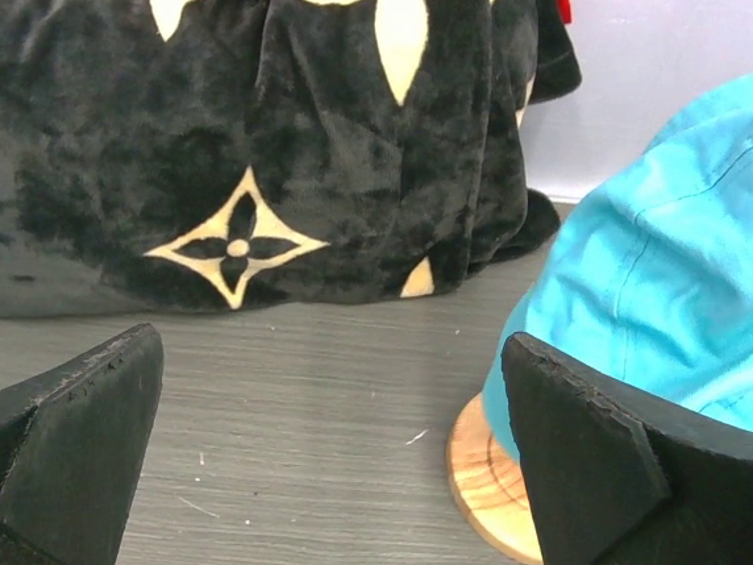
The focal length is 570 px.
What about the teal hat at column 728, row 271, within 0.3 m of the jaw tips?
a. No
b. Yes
b. Yes

